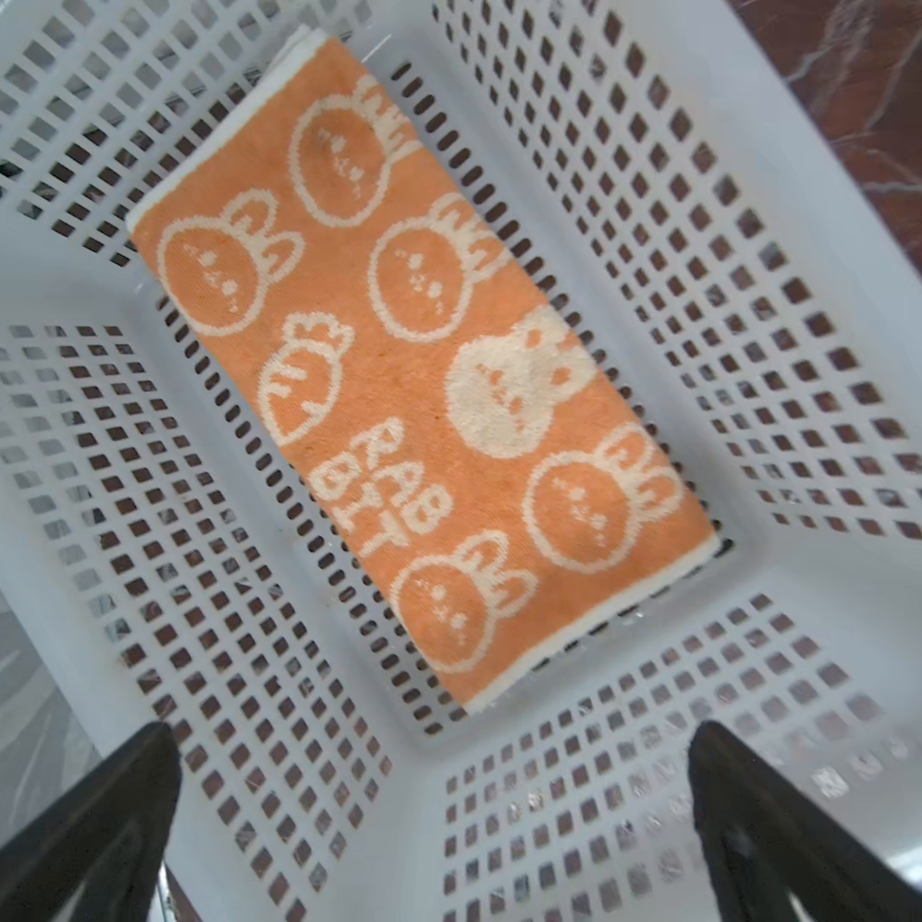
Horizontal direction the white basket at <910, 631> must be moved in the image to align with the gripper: left.
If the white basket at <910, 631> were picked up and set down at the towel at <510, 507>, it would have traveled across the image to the left.
